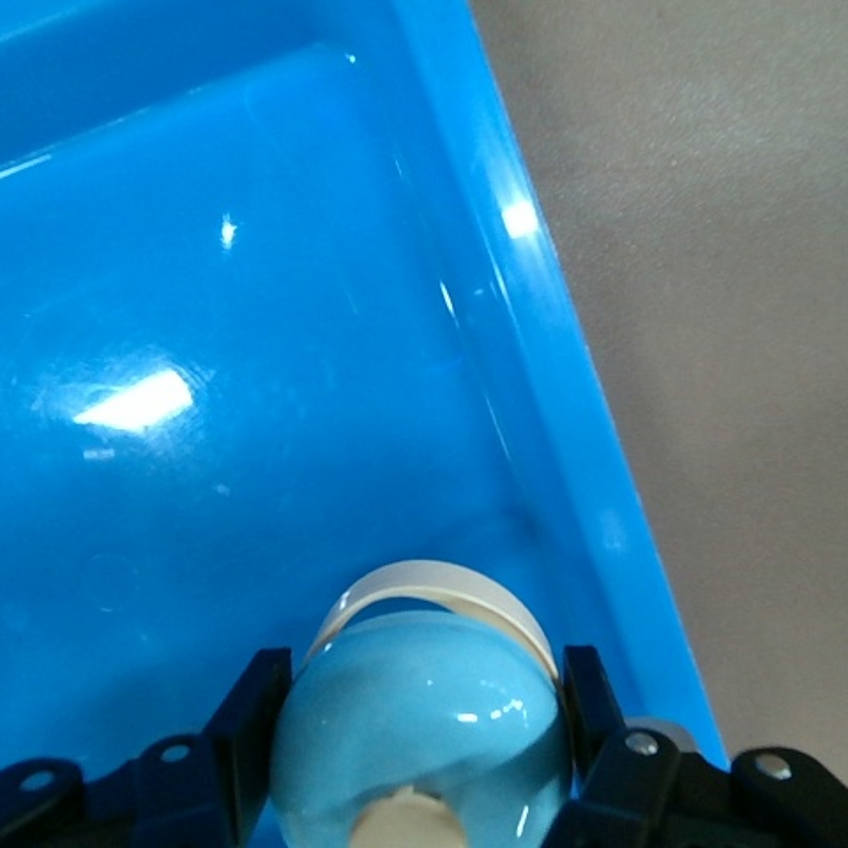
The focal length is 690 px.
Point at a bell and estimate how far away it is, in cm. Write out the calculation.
Pixel: (421, 723)
Endpoints: (285, 704), (560, 704)
Size in pixels = 560 - 285 = 275 px
Physical size: about 5.2 cm
Depth = focal length * physical size / size in pixels = 690 * 5.2 / 275 = 13.0 cm
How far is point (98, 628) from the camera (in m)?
0.187
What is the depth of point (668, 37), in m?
0.172
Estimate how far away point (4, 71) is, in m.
0.148
